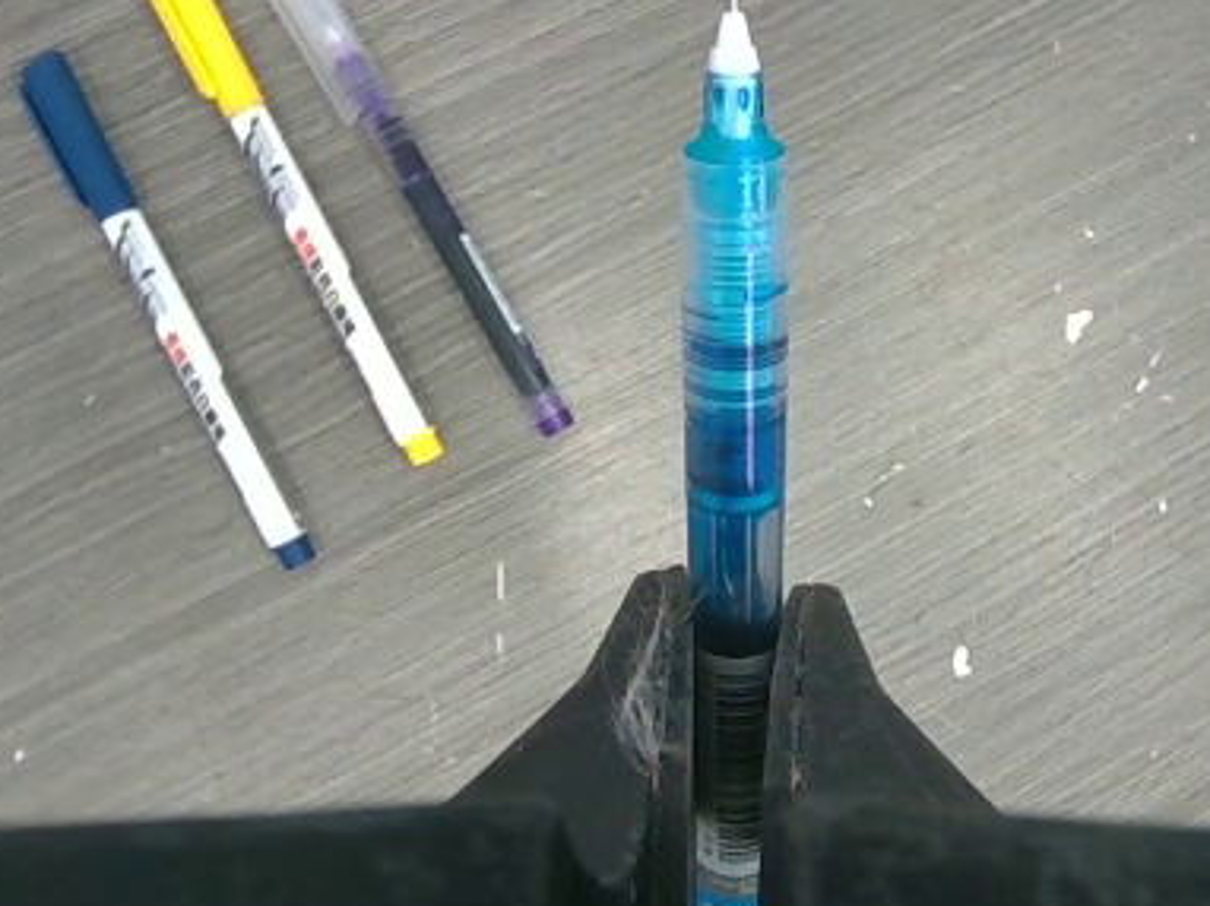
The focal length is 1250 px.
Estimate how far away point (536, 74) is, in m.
0.34
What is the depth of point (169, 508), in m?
0.32
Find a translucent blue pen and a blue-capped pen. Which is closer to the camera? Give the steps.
Translucent blue pen: pixel (733, 302), depth ≈ 11.1 cm
Blue-capped pen: pixel (52, 90), depth ≈ 30.2 cm
Compare the depths: 11.1 < 30.2
Closer: translucent blue pen
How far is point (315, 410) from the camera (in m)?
0.33
